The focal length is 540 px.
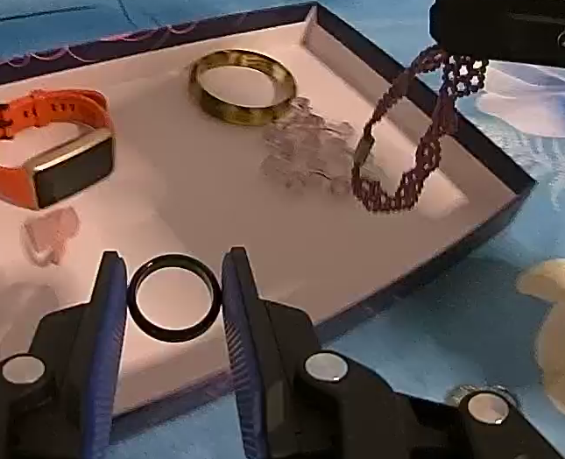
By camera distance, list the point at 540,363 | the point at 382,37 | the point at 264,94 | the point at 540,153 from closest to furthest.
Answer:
the point at 540,363 → the point at 264,94 → the point at 540,153 → the point at 382,37

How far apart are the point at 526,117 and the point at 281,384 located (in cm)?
31.2

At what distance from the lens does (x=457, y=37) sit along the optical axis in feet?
0.45

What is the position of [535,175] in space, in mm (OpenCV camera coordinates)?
(156, -26, 304)

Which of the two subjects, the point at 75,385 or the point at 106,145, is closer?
the point at 75,385

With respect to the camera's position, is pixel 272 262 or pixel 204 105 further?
pixel 204 105

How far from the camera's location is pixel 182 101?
27.9 centimetres

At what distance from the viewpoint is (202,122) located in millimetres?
271

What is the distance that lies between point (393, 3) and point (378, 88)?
0.19m

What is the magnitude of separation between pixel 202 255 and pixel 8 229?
0.268ft

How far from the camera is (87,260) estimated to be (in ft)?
0.67

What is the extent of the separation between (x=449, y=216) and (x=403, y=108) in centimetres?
7.4

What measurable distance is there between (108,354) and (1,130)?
7.26 inches

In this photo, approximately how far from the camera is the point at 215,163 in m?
0.26

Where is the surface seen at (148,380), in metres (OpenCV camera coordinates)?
(-0.044, 0.054, 0.180)

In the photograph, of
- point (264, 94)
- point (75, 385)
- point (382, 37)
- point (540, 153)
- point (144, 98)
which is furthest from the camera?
point (382, 37)

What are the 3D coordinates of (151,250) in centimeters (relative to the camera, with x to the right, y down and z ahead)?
(-5.3, 0.9, 21.5)

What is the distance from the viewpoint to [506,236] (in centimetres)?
26.4

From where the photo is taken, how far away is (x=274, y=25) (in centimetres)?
32.0

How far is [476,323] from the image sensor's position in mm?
226

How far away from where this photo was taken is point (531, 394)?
206mm

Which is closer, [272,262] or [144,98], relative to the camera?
[272,262]

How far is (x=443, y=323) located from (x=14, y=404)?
7.38 inches
